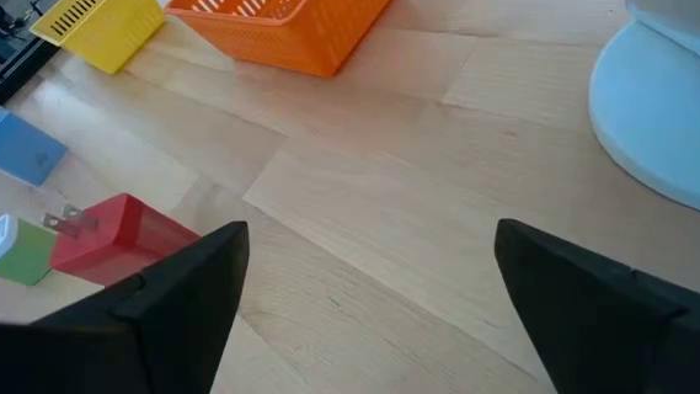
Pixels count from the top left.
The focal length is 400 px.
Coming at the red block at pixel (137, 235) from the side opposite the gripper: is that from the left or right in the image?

left

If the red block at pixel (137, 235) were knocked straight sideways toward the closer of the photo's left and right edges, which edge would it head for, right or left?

left

